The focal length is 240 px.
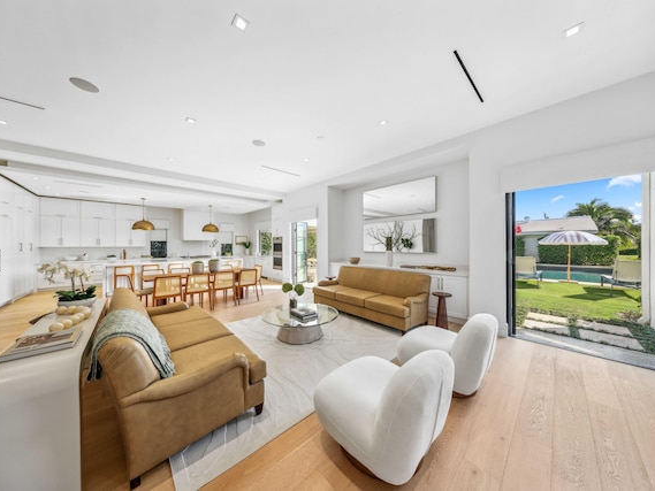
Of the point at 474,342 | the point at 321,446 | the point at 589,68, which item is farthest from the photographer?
the point at 589,68

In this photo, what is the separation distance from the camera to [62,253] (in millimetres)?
7023

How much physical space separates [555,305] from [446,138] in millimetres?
3107

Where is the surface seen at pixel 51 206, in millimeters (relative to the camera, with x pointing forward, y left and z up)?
(6471, 7731, 1094)

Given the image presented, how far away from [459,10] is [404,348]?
2742 mm

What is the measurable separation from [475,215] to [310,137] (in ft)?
8.91

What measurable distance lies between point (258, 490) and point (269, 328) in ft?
8.06

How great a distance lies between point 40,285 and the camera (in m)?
6.30

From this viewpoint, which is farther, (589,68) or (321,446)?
(589,68)

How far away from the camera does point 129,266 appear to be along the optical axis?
213 inches

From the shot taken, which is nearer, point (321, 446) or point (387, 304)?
point (321, 446)

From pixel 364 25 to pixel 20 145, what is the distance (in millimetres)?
5249

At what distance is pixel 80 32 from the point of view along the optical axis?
1.76 metres

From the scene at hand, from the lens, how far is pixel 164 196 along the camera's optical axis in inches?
254

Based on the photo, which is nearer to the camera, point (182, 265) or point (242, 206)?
point (182, 265)

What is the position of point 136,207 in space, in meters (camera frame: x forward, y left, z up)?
(7.81, 6.37, 1.26)

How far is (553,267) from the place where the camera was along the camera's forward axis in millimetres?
3643

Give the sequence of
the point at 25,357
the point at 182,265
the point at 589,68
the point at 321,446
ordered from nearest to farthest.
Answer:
1. the point at 25,357
2. the point at 321,446
3. the point at 589,68
4. the point at 182,265

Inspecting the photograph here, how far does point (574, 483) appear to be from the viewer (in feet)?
4.60

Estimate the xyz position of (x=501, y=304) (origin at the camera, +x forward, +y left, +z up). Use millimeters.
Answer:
(3412, -2353, -799)

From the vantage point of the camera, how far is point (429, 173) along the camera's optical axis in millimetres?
4793

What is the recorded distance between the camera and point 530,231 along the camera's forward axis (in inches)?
136

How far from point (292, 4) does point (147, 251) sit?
9182 millimetres
